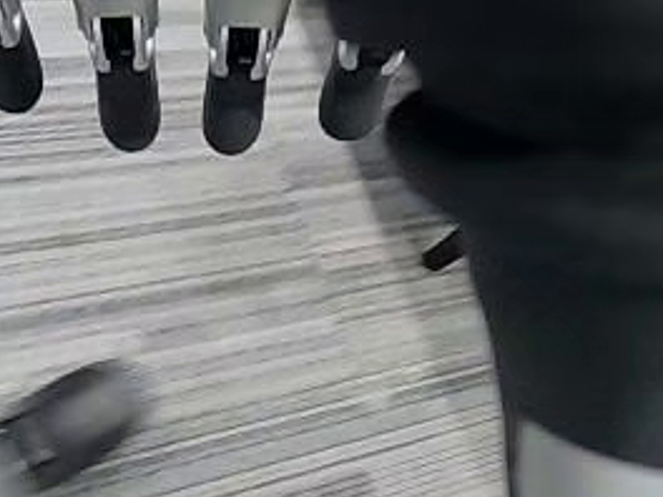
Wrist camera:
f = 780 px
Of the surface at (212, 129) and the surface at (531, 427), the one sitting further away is the surface at (212, 129).
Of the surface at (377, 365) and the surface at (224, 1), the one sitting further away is the surface at (377, 365).
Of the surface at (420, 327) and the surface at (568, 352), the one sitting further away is the surface at (420, 327).
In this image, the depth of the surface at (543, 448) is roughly 70mm.
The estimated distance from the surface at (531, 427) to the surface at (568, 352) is 10mm.
